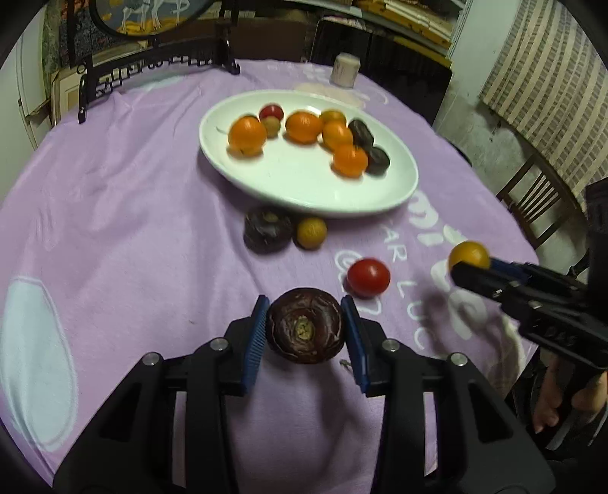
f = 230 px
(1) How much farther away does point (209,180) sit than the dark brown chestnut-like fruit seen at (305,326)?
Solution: roughly 10.3 cm
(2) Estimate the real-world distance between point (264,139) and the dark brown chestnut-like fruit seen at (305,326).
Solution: roughly 19.1 cm
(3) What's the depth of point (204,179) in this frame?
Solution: roughly 20.8 cm
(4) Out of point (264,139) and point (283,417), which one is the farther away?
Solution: point (264,139)
